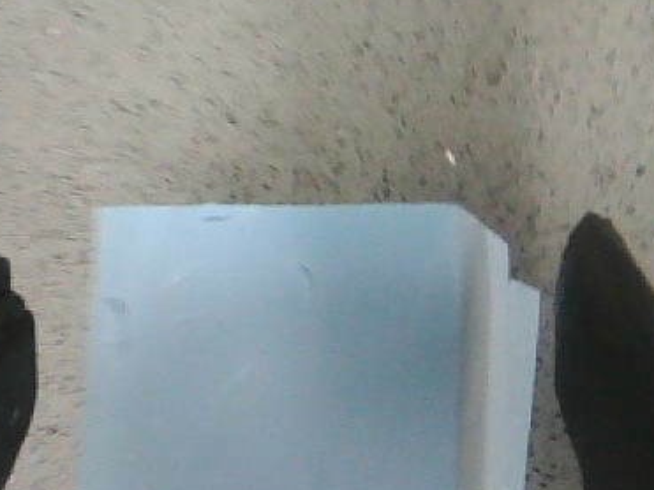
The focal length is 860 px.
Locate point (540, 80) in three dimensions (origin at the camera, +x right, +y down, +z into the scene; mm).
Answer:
(58, -45, 234)

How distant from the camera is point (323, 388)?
123mm

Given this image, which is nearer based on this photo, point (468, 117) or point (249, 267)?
point (249, 267)

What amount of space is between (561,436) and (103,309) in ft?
0.444

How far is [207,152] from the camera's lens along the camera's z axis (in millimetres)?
266

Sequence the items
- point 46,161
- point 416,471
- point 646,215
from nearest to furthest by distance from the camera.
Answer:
point 416,471
point 646,215
point 46,161

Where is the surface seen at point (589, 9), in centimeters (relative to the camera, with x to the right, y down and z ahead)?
(7.2, -6.4, 23.2)

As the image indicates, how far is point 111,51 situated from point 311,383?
0.625 feet

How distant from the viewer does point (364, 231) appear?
0.401 ft

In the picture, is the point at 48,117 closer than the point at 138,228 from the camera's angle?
No

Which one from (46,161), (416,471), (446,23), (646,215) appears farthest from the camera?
(46,161)

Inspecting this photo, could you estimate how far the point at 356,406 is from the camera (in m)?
0.121

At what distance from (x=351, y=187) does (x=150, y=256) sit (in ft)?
0.402

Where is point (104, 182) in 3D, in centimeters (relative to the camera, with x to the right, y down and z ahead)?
(-7.1, -2.0, 27.6)

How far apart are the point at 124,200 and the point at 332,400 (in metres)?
0.168

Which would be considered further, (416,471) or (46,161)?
(46,161)

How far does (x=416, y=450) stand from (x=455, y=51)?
151mm

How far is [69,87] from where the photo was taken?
0.284m

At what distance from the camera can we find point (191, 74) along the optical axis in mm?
270

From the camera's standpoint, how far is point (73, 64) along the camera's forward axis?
28.5 cm

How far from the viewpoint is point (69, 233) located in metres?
0.279

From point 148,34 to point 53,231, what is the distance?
71 millimetres

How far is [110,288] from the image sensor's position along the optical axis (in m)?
0.134
